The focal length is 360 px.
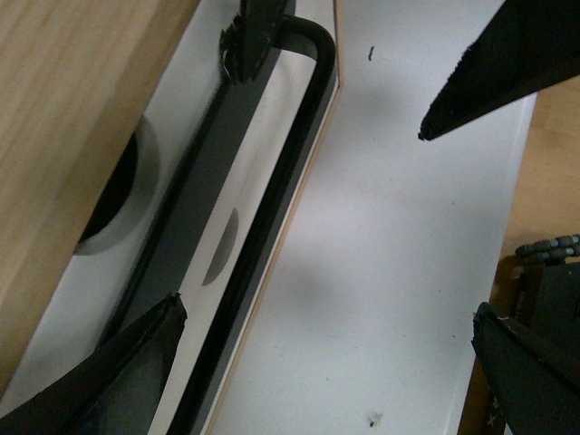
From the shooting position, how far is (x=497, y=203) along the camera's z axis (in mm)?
270

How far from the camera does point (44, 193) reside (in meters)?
0.079

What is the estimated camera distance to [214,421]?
0.263 meters

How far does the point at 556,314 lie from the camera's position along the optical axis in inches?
29.58

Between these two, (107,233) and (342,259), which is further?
(342,259)

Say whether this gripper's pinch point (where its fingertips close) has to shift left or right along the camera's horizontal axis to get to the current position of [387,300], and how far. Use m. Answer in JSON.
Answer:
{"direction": "right", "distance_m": 0.063}

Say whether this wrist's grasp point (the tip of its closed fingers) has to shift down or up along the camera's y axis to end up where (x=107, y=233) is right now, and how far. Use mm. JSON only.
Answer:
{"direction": "up", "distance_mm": 19}

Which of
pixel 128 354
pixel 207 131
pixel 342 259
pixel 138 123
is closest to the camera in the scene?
pixel 128 354

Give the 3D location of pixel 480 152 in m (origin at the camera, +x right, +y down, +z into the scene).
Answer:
(0.150, -0.055, 0.282)

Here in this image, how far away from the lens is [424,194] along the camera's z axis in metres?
0.281

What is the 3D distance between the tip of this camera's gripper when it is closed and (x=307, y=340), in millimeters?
179

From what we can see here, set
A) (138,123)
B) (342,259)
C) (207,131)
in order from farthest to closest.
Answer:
(342,259)
(207,131)
(138,123)

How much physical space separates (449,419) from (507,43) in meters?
0.235

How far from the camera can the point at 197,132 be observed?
4.72 inches

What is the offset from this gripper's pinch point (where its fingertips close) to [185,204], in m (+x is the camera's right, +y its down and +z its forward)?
(-0.044, -0.028, 0.018)

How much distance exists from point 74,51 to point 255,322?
0.227 metres

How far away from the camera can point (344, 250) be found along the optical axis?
28.0 cm

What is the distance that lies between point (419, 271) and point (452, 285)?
0.082 feet

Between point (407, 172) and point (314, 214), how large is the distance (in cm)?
8.1

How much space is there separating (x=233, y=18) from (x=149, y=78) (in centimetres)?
4.1

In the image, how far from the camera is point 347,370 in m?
0.259

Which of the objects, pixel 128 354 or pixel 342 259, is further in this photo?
pixel 342 259

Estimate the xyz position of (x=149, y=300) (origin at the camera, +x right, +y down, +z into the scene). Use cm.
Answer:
(-4.5, 2.5, 11.6)

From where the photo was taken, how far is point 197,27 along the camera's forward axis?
4.03 inches

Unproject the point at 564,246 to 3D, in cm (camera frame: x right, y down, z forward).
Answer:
(62.3, 5.3, 81.3)

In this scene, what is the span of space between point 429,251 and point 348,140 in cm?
11.0
